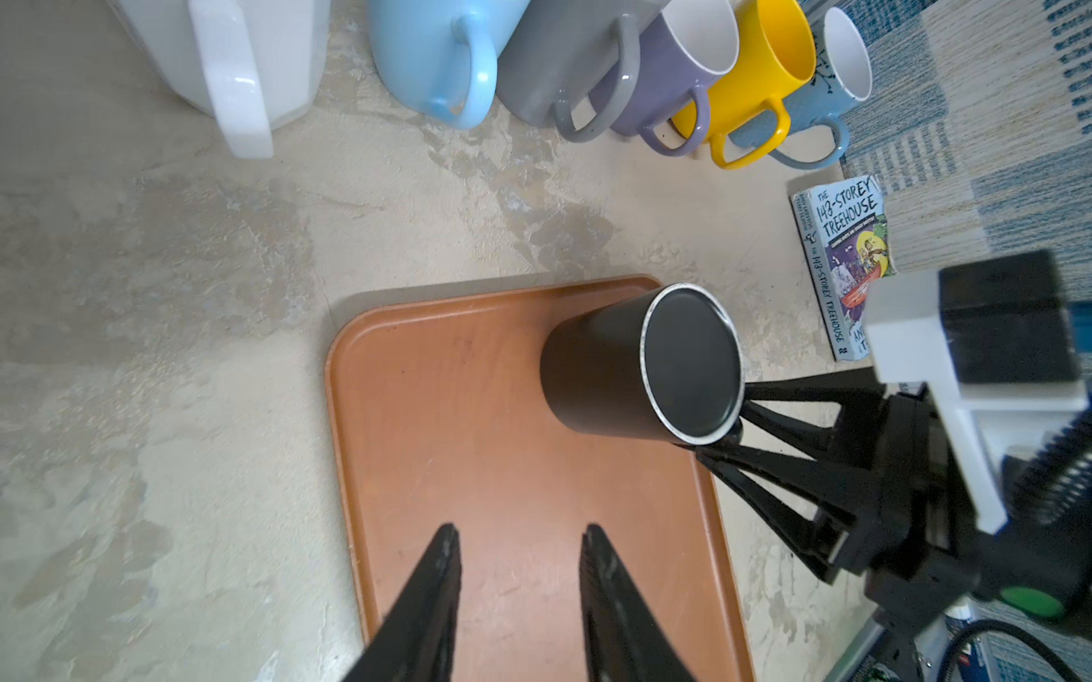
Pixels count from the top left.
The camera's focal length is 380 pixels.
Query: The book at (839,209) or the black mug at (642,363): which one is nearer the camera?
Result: the black mug
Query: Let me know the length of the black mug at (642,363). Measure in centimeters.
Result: 12.1 centimeters
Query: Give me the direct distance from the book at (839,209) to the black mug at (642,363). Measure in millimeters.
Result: 459 millimeters
